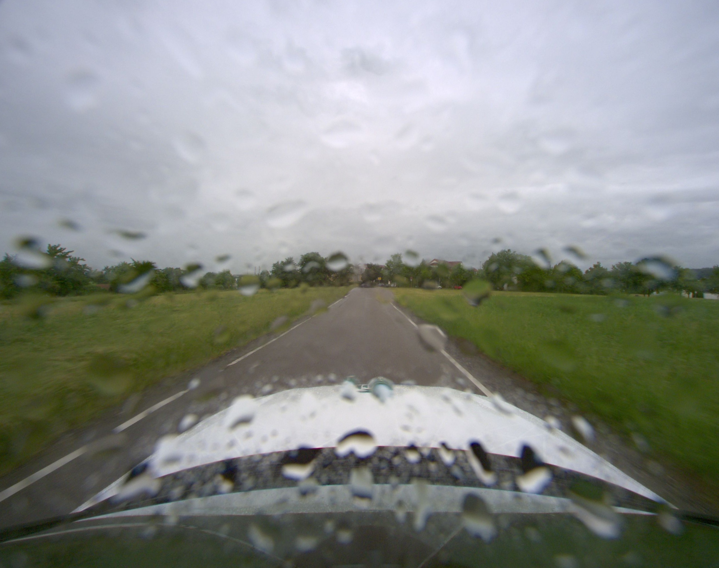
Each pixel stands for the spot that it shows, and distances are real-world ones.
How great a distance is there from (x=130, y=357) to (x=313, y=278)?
235ft

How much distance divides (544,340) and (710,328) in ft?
14.9

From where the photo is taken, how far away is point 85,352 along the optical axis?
4.75 meters

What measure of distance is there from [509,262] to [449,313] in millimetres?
65075

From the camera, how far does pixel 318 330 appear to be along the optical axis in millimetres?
8923

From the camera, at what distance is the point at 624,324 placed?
23.4 ft

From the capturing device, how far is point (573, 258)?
259 ft

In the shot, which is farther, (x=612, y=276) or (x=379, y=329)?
(x=612, y=276)

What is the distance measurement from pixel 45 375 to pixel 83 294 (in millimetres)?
59056

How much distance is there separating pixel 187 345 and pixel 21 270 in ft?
157

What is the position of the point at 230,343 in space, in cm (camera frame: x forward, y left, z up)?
(682, 339, -154)

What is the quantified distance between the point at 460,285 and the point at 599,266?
31239 millimetres

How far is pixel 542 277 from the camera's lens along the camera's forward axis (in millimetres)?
65287

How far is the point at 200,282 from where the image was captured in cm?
7604

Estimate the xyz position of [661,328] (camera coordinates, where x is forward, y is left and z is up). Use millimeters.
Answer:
(6570, -7266, -1103)

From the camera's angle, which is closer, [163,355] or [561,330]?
[163,355]

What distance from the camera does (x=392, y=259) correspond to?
249ft

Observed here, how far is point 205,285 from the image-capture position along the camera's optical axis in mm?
76597

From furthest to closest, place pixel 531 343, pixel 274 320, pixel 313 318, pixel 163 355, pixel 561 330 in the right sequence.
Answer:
pixel 313 318 → pixel 274 320 → pixel 561 330 → pixel 531 343 → pixel 163 355

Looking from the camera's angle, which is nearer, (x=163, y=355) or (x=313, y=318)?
(x=163, y=355)

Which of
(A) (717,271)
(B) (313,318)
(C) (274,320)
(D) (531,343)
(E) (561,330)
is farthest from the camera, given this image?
(A) (717,271)

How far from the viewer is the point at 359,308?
667 inches

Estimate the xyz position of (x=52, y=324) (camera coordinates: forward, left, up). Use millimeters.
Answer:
(9432, 10932, -1462)
